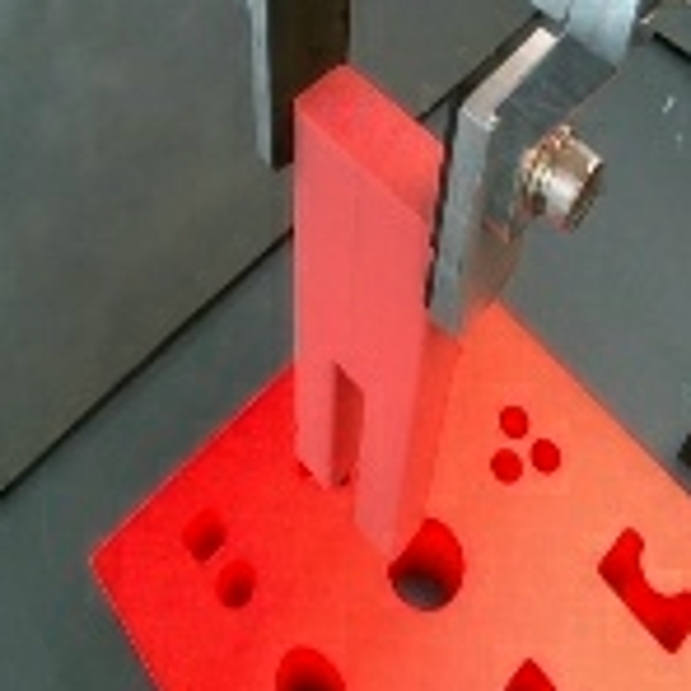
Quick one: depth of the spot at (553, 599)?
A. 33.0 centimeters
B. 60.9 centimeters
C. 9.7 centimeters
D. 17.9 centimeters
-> A. 33.0 centimeters
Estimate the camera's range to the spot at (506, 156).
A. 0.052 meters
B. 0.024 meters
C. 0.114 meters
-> C. 0.114 meters
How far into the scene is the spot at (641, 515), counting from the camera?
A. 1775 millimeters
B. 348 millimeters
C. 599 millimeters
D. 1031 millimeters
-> B. 348 millimeters
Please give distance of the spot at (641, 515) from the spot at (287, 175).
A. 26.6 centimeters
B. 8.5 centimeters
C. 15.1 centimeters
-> A. 26.6 centimeters
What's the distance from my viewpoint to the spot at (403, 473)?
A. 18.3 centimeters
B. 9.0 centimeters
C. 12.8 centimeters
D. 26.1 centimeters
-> A. 18.3 centimeters
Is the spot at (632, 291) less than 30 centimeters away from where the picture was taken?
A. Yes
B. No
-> B. No
